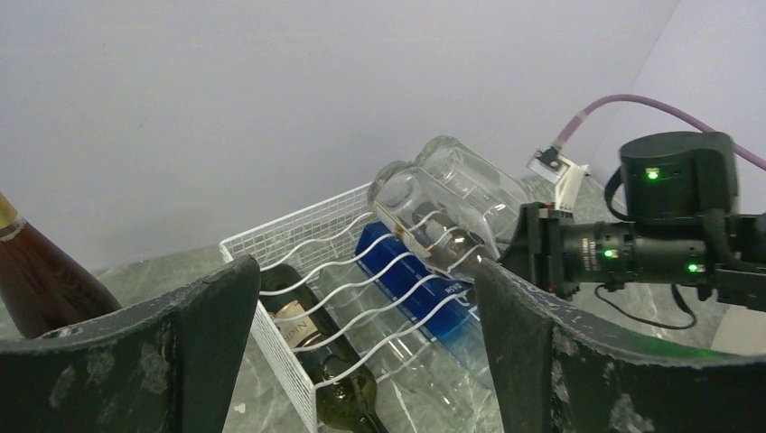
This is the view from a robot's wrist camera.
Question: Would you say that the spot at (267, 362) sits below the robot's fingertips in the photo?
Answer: Yes.

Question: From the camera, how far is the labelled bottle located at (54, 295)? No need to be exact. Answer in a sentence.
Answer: Seen from the camera, the labelled bottle located at (54, 295) lies at a depth of 318 mm.

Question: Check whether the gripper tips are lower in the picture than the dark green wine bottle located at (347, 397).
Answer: No.

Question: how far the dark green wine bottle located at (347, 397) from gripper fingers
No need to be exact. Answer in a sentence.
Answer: From the fingertips, the distance to the dark green wine bottle located at (347, 397) comes to 305 mm.

